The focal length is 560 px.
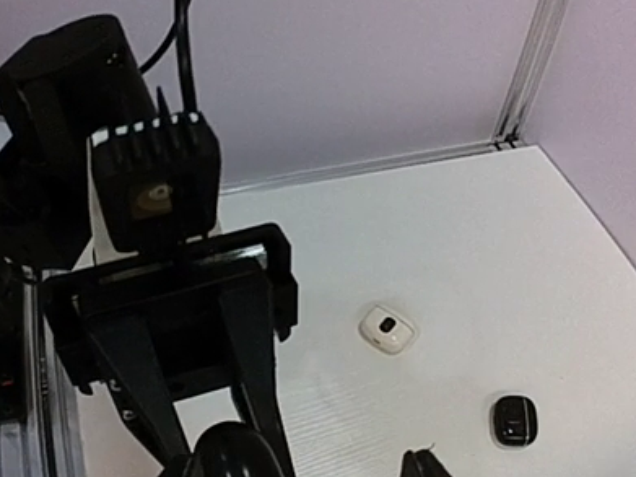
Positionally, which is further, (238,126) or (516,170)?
(516,170)

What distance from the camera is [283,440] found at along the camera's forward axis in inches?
6.78

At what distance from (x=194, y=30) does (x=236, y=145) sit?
0.189m

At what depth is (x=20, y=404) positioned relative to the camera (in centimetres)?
47.2

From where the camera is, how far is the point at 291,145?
76.3 cm

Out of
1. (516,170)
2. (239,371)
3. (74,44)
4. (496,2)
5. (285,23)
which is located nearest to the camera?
(239,371)

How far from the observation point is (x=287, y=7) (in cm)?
59.6

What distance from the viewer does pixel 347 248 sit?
66.1 centimetres

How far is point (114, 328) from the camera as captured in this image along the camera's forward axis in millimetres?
182

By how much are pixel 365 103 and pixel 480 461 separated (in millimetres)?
484

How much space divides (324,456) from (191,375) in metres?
0.312

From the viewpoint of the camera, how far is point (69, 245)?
0.934 ft

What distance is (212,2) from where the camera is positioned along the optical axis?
1.837ft

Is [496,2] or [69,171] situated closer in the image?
[69,171]

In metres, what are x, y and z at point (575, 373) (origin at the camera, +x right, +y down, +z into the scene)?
(0.287, 0.155, 0.567)

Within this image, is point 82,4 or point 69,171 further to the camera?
point 82,4

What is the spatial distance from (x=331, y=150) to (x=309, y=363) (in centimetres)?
35.1

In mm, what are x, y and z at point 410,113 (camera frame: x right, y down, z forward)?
(136, -181, 789)

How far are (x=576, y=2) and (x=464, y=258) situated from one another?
38.8 cm

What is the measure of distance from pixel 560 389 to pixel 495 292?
142 millimetres

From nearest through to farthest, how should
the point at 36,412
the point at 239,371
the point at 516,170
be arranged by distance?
the point at 239,371 → the point at 36,412 → the point at 516,170

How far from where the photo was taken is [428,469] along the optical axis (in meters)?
0.086

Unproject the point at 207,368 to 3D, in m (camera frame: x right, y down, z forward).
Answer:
(-0.045, 0.054, 0.223)
